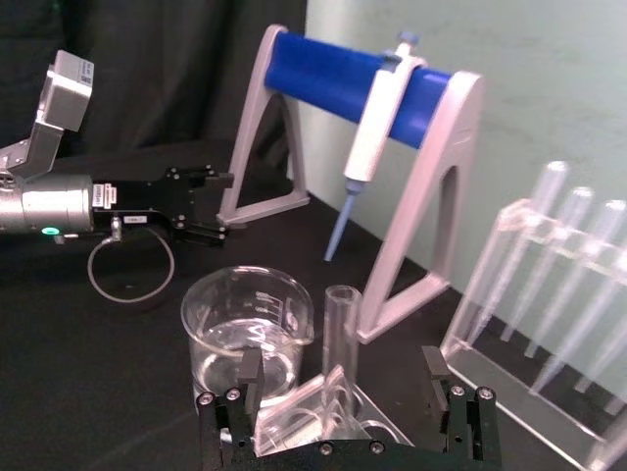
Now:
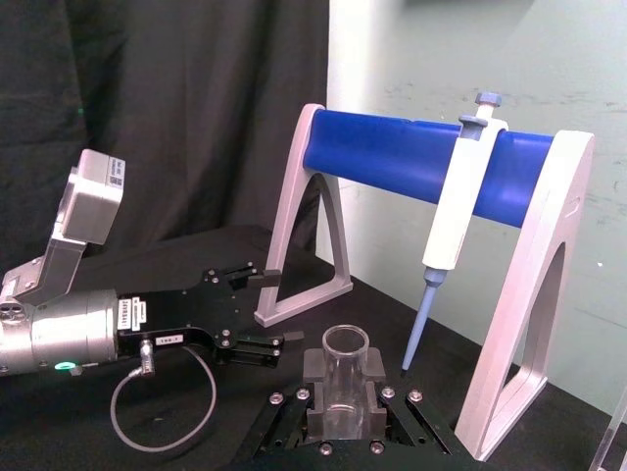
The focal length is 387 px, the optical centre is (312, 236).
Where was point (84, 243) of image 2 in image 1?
[62, 129]
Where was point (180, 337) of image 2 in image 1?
[144, 218]
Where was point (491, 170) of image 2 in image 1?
[406, 100]
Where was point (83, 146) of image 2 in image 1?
[59, 47]
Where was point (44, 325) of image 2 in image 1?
[32, 196]
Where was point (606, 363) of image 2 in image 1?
[520, 285]
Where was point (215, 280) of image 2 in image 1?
[176, 176]
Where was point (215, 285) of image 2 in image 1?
[176, 180]
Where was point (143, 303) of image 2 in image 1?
[114, 188]
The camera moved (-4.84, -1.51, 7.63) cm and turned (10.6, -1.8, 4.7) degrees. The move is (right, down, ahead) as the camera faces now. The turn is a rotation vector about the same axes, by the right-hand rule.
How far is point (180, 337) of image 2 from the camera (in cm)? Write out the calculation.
Same point in image 1: (144, 218)
Lens distortion: small
With the camera's turn undone = (144, 218) rotated by (-10.6, 1.8, -4.7) degrees = (158, 303)
Shift in y = 303 - 337 = -34 px
Pixels from centre = 303 - 236 = 67 px
Depth = (focal length * move down - pixels from centre * move ahead) / shift = (387 * (-1.51) - 67 * 7.63) / (-34) = (-584.37 - 511.21) / (-34) = -1095.58 / (-34) = 32.2 cm
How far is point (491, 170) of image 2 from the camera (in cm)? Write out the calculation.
Same point in image 1: (406, 100)
Lens distortion: small
With the camera's turn undone = (406, 100) rotated by (-10.6, 1.8, -4.7) degrees = (406, 168)
Shift in x = 406 - 491 = -85 px
Pixels from centre = 406 - 312 = 94 px
Depth = (focal length * move right - pixels from centre * move ahead) / shift = (387 * (-4.84) - 94 * 7.63) / (-85) = (-1873.08 - 717.22) / (-85) = -2590.3 / (-85) = 30.5 cm
